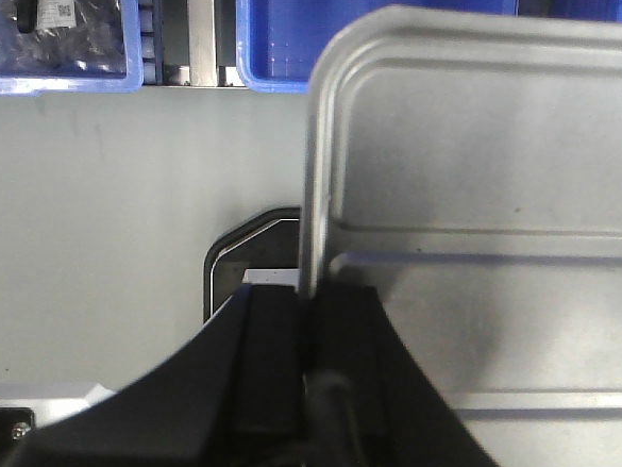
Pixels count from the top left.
Query: What's the z-distance of the surface at (319,104) from the camera? Report lengths in meters.
Result: 0.119
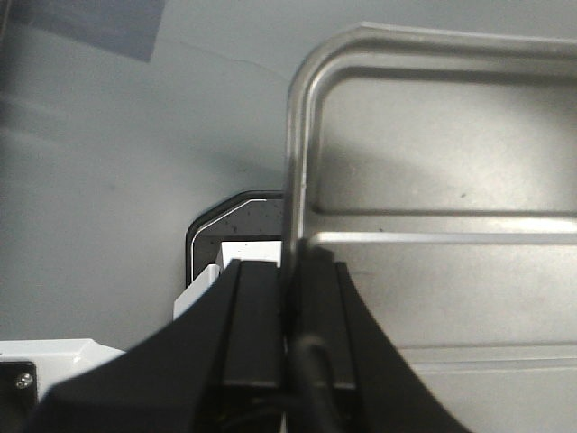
Query: What's the z-distance of the surface at (243,71) from the camera? Report lengths in meters.
Result: 0.995
